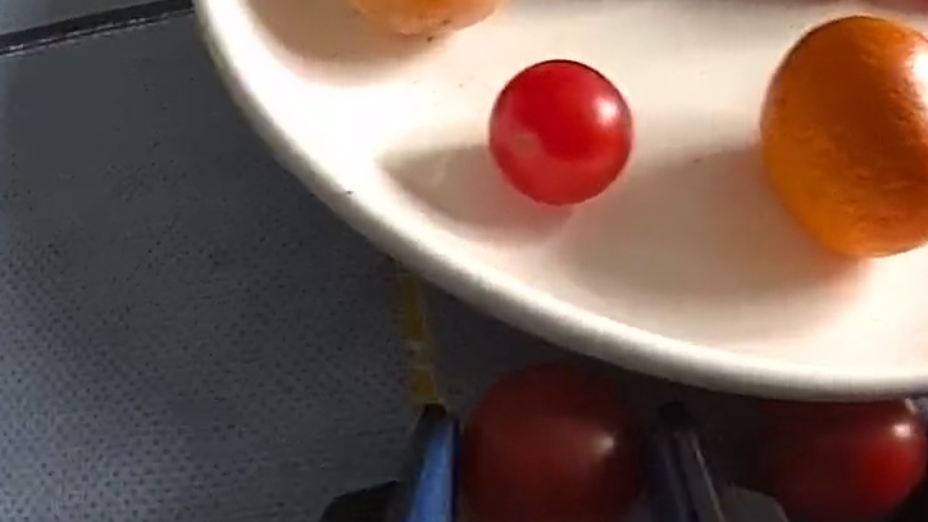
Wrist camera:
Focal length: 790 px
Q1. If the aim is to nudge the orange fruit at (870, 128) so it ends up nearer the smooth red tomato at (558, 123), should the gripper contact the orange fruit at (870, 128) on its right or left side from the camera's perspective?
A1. Right.

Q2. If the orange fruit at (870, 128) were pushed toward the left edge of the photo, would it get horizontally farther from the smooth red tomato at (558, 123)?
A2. No.

